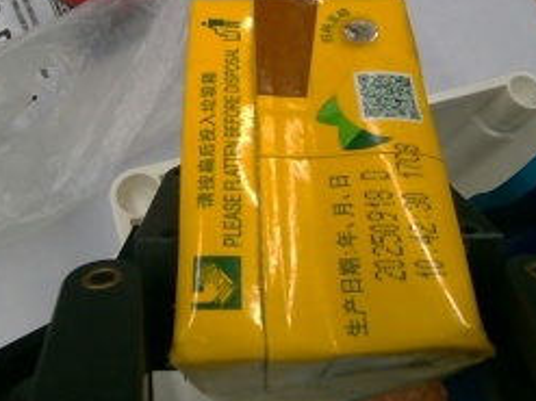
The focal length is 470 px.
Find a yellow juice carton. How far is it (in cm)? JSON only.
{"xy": [326, 315], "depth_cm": 6.7}
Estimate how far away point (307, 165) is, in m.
0.08
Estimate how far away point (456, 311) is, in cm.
6.7
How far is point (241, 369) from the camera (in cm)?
6.9
